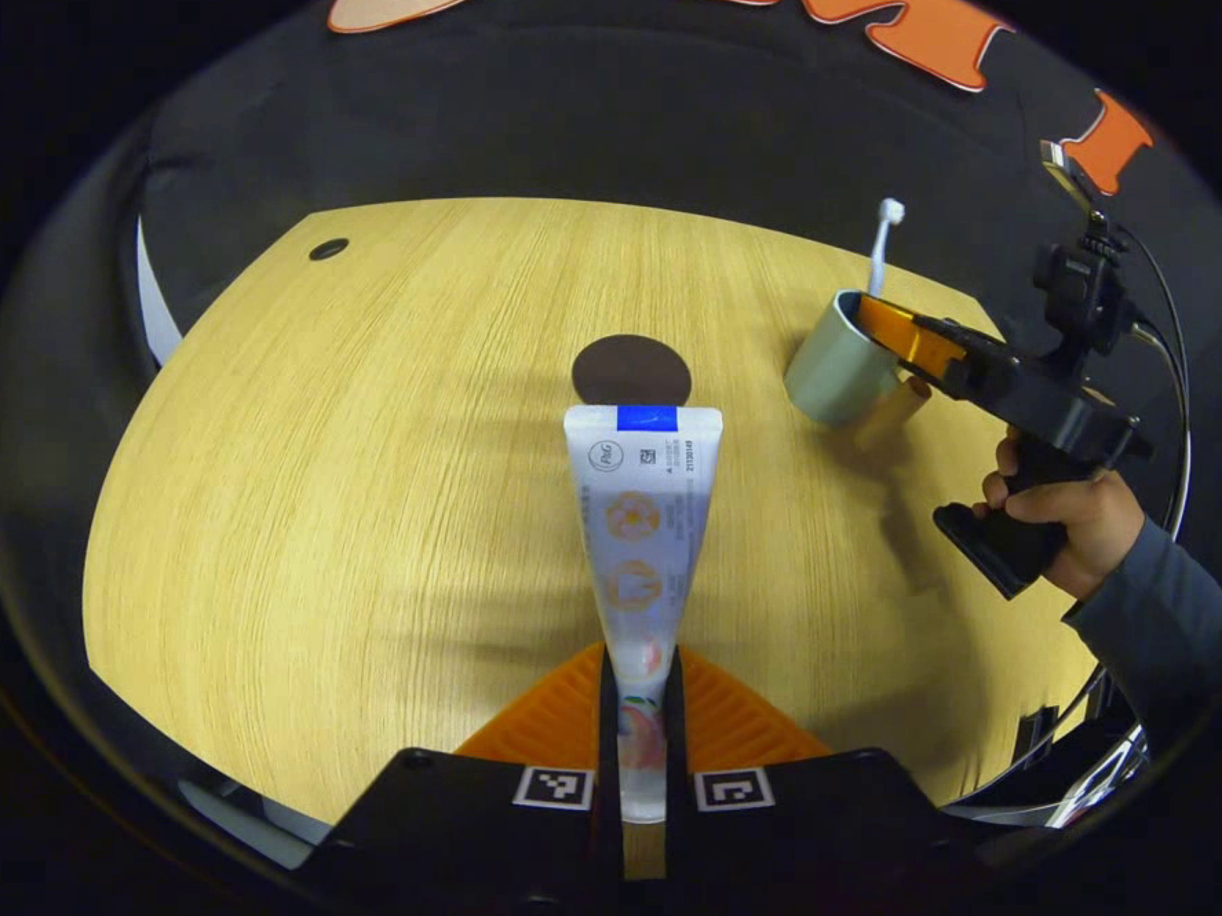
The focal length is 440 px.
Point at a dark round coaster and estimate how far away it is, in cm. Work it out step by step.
Location: (630, 369)
Edge pixels: (571, 369), (689, 369)
Apparent size = 689 - 571 = 118 px
Actual size ~ 8.5 cm
Distance = focal length * actual size / apparent size = 440 * 8.5 / 118 = 31.7 cm
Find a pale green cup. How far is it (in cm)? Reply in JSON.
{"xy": [842, 369], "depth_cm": 27.2}
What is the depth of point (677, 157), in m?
0.35
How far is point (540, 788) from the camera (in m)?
0.06
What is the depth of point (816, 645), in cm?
23.7
